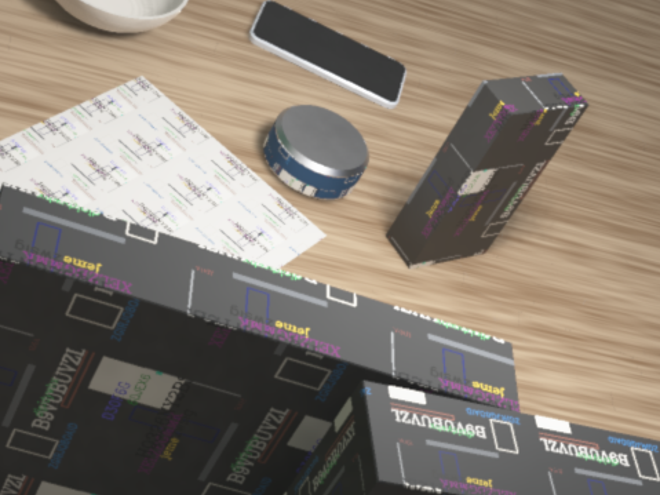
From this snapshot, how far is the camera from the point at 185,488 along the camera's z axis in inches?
33.68

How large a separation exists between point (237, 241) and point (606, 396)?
0.323 metres

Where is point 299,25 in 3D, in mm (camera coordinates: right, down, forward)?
(-28, -207, 1358)

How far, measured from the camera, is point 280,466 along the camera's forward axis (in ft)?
2.758

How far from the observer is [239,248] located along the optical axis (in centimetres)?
112.4

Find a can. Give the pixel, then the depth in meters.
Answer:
(316, 152), 1.189 meters

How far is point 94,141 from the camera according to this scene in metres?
1.140

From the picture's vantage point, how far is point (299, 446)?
0.828 meters

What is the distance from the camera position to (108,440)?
0.826 meters

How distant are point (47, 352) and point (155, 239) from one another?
0.083m

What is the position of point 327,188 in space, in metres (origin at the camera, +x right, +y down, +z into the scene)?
(-0.002, -0.048, 1.193)

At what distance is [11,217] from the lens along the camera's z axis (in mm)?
751

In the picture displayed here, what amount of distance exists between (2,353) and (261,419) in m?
0.146

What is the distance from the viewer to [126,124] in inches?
46.06

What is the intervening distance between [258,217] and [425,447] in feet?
1.622

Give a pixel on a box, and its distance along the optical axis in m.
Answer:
[485, 167], 1.125 m
